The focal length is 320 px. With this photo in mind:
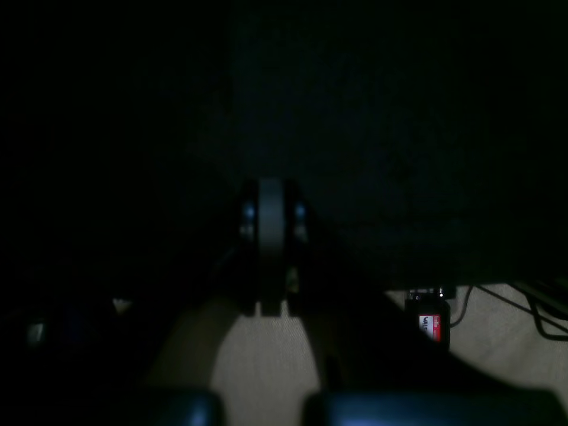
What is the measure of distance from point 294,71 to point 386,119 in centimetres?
4.1

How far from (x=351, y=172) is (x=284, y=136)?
0.03 metres

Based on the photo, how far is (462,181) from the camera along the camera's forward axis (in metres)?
0.13

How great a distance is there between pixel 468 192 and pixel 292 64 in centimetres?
8.7

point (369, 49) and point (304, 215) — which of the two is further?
point (369, 49)

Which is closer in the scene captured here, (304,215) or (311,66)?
(304,215)

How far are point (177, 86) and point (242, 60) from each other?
0.03 metres

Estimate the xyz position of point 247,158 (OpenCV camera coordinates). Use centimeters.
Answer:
(-1.6, -2.3, 13.6)

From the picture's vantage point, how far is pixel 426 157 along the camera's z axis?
13.2 centimetres

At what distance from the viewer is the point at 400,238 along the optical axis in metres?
0.14

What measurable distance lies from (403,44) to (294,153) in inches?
2.26

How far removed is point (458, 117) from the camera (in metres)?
0.13

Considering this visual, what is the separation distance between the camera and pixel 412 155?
132 millimetres

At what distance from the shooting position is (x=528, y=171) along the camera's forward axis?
130 millimetres

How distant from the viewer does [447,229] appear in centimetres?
13.7

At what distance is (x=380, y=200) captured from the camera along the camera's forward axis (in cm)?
13.6

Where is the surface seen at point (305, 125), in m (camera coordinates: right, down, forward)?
(0.009, -0.036, 0.132)

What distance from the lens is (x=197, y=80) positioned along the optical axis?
0.13 meters

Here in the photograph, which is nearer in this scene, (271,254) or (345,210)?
(271,254)

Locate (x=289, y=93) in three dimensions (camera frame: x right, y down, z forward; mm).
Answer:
(2, -48, 129)
